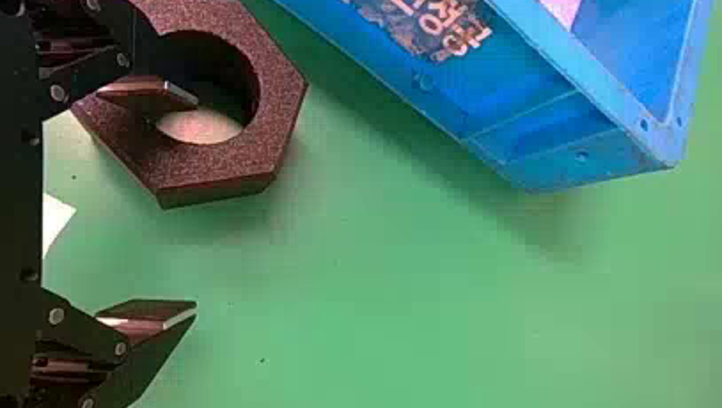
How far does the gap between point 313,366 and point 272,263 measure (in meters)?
0.063

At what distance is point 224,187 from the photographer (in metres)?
0.183

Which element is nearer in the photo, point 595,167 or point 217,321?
point 217,321

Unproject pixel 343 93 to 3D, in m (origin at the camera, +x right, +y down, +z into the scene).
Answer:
(-0.011, -0.071, 0.246)

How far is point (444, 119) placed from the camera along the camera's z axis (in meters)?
0.254

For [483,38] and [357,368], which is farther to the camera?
[357,368]

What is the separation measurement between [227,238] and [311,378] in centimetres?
9.1

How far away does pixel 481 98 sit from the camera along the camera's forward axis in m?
0.238

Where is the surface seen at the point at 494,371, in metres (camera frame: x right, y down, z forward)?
(0.092, 0.116, 0.263)

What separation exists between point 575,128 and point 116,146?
22.8 centimetres

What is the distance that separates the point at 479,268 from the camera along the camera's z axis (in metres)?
0.270

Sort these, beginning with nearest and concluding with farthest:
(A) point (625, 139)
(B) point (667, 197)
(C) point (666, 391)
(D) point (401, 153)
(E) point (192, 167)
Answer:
(E) point (192, 167)
(A) point (625, 139)
(D) point (401, 153)
(C) point (666, 391)
(B) point (667, 197)

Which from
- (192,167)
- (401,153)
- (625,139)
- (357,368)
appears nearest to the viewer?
(192,167)

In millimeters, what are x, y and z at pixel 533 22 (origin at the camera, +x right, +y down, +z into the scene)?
(76, -81, 169)

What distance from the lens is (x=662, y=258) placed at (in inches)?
13.96

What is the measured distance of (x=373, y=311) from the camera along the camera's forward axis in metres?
0.234

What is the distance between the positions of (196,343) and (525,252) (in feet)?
0.760

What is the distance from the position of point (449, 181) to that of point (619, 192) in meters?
0.186

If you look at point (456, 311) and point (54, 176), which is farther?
point (456, 311)

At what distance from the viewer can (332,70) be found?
245 mm

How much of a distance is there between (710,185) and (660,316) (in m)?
0.169

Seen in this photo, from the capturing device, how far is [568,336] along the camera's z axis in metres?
0.295

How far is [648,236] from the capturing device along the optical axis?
35.0 centimetres
